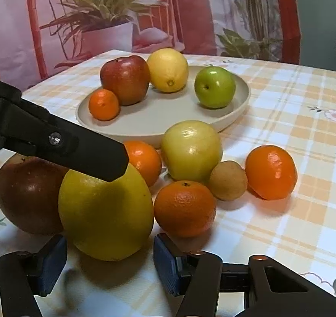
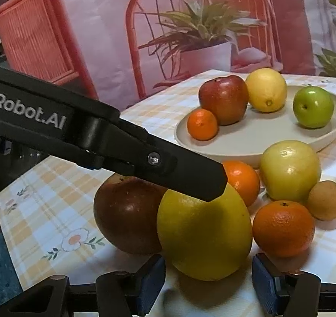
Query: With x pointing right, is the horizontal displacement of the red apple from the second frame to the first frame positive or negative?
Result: negative
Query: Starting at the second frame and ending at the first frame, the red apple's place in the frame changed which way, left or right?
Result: left
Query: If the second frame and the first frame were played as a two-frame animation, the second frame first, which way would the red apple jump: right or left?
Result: left
